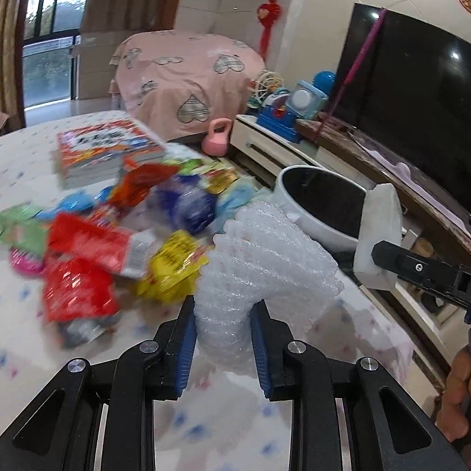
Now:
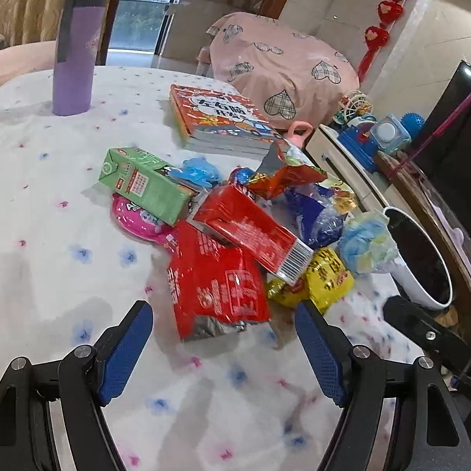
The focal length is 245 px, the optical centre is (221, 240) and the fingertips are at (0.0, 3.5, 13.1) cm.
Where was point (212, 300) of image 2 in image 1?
[57, 306]
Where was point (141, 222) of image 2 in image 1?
[27, 263]
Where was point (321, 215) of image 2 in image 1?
[179, 202]
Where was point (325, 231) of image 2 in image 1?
[192, 215]
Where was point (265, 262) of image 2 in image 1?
[104, 264]
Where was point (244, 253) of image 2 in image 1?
[84, 261]
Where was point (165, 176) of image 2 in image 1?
[34, 221]
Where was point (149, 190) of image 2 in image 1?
[27, 236]
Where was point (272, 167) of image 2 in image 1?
[125, 178]
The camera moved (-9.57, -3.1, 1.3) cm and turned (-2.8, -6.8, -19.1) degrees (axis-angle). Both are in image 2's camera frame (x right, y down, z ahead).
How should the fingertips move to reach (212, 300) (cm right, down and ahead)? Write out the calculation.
In image 1: (57, 306)
Lens distortion: too large to triangulate
Depth ≈ 13.2 cm
Right of the camera = (x − centre x) × depth ÷ focal length = (212 − 221) × 13.2 ÷ 245 = -0.5 cm
Down from the camera = (y − centre y) × depth ÷ focal length = (300 − 240) × 13.2 ÷ 245 = 3.2 cm
From the fingertips = (right, down, depth) − fingertips = (-0.5, 3.2, 13.2) − (0.0, 3.5, 13.1) = (-0.5, -0.3, 0.1) cm
If I closed now, would that point be between the fingertips? yes
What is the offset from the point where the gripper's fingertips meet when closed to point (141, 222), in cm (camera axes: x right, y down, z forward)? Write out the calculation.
In image 1: (27, 263)
Lens distortion: too large to triangulate
Depth ≈ 18.7 cm
Right of the camera ≈ -6.3 cm
Down from the camera ≈ -1.4 cm
From the fingertips = (right, down, depth) − fingertips = (-6.3, -1.4, 18.7) − (0.0, 3.5, 13.1) = (-6.3, -4.9, 5.6) cm
If I closed now, would that point be between the fingertips? no
